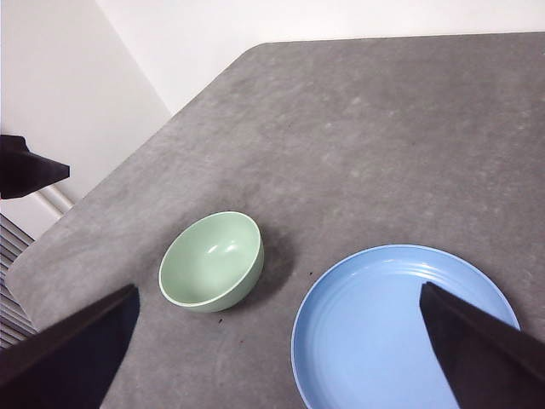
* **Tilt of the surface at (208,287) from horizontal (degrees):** 0
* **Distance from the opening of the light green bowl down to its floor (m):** 0.051
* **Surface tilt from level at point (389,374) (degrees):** 2
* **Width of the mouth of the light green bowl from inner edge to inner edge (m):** 0.135
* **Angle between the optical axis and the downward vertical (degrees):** 49
